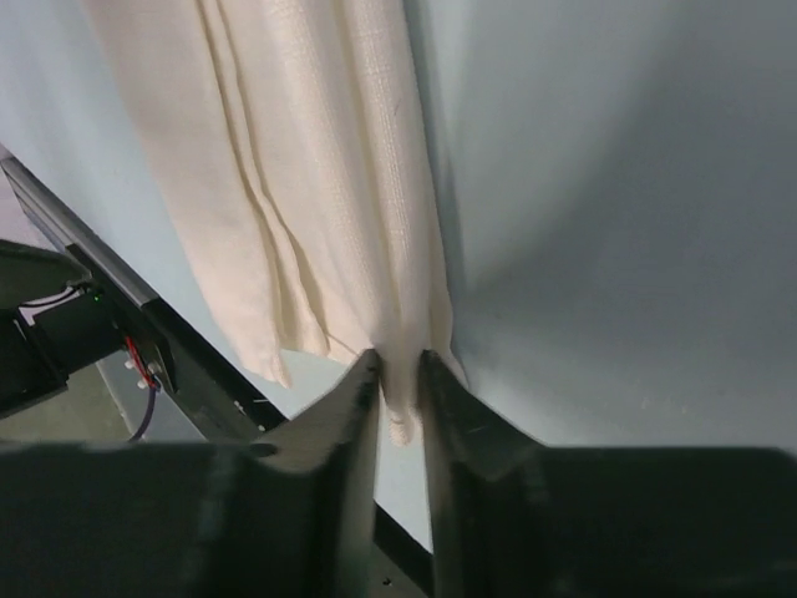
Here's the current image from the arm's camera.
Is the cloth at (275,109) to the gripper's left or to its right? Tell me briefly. Should be left.
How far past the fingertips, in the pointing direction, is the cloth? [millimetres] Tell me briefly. The cloth is 69 mm ahead.
